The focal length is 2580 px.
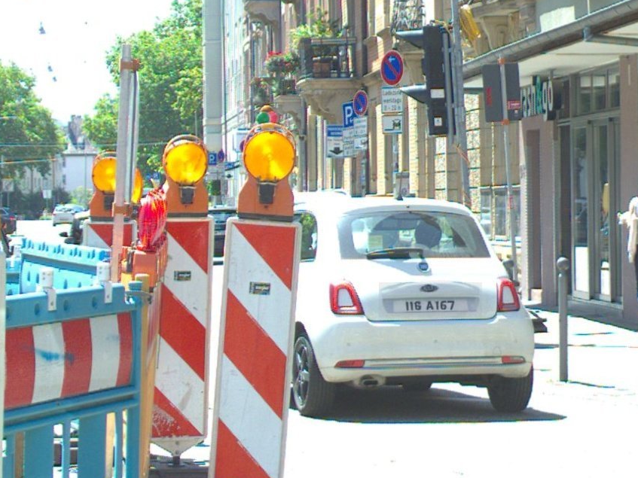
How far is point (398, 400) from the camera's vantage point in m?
17.0

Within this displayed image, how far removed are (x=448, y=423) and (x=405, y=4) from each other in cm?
4607

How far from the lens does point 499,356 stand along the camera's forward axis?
55.4ft

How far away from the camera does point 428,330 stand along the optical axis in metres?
16.9

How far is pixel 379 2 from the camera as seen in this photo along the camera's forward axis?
69678mm

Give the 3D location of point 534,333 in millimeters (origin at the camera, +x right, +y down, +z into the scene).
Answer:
(1415, 620, 16947)

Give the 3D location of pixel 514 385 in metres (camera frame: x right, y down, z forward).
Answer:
(1.34, 1.00, 17.68)

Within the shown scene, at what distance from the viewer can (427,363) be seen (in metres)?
16.9

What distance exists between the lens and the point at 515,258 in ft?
56.3

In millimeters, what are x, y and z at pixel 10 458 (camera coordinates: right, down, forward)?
(-928, 654, 7813)

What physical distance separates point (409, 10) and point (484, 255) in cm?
4349

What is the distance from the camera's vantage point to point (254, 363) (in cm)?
1202

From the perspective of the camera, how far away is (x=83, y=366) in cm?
845

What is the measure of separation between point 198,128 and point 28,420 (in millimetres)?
3631

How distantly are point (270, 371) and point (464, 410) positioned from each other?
6051 millimetres

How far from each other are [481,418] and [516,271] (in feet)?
3.45

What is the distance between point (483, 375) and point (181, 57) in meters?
6.05

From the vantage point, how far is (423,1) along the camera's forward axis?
57790 mm
